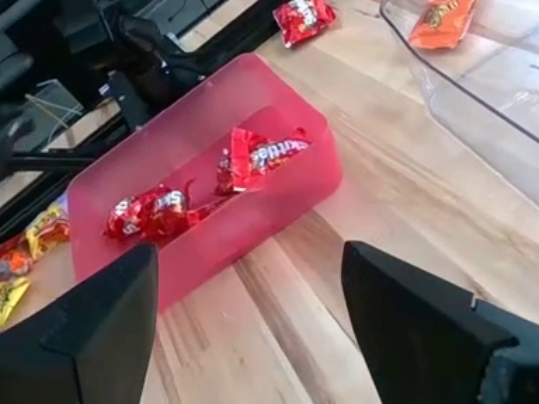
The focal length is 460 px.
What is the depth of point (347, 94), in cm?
46.9
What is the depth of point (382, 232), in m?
0.351
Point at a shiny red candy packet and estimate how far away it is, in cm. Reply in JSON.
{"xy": [303, 16], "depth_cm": 56.7}
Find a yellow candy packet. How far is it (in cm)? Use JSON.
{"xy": [10, 289], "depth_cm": 54.5}
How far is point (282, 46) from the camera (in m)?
0.588
